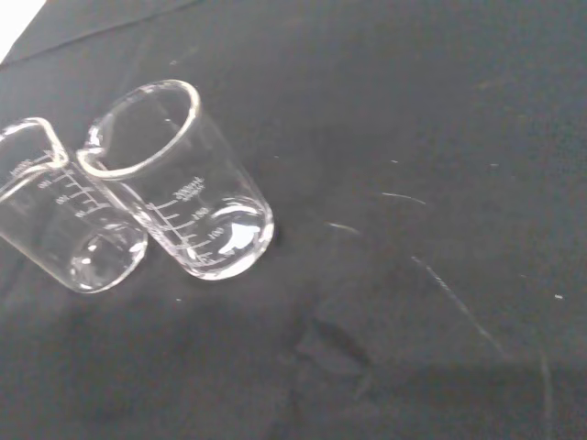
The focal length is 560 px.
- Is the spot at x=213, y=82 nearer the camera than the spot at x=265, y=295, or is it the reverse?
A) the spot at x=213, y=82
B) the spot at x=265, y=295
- B
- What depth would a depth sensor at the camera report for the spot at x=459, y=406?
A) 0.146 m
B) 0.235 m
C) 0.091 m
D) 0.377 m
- B
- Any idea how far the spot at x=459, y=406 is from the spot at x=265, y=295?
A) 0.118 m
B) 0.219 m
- A
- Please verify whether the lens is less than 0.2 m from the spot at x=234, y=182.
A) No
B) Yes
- A
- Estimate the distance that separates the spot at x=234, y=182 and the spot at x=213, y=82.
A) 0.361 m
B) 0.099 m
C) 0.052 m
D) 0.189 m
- D
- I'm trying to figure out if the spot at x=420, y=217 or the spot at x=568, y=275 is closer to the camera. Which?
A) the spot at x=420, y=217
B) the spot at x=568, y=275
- B
